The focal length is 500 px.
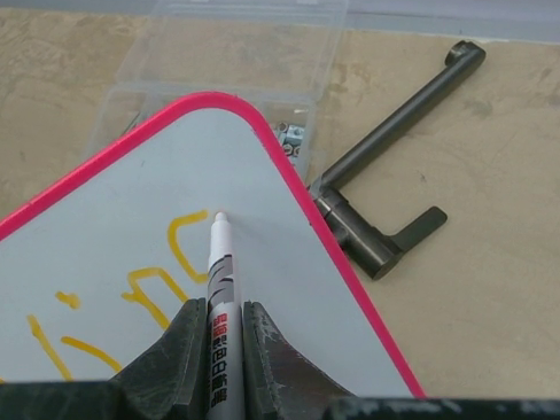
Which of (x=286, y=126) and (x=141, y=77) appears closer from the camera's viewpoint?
(x=286, y=126)

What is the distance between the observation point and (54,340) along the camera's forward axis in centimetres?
17.8

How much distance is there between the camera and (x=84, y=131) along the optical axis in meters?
0.491

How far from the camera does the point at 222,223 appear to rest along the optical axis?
0.176 metres

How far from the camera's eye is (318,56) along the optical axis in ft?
1.562

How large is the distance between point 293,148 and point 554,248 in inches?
8.16

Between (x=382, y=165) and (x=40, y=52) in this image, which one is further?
(x=40, y=52)

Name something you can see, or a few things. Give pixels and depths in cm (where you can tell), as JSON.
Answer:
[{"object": "board", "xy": [84, 257], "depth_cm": 17.3}, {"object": "clear plastic box", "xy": [245, 49]}, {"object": "dark metal handle", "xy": [388, 133], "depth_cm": 41.1}, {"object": "slim white marker", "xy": [220, 273], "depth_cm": 14.6}]

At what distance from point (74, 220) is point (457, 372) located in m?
0.286

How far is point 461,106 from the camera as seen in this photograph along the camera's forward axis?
431mm

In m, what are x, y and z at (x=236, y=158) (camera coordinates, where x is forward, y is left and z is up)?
(0.178, 0.016, 0.018)

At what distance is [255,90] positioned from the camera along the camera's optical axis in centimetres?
46.8

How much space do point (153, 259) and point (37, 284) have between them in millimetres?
42

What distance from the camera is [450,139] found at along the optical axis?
1.381 feet

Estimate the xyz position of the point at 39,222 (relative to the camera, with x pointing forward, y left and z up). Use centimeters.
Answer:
(16.6, 8.4, -0.4)

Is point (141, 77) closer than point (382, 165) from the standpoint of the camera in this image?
No

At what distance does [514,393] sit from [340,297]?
0.684 feet

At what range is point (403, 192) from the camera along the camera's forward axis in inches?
16.12
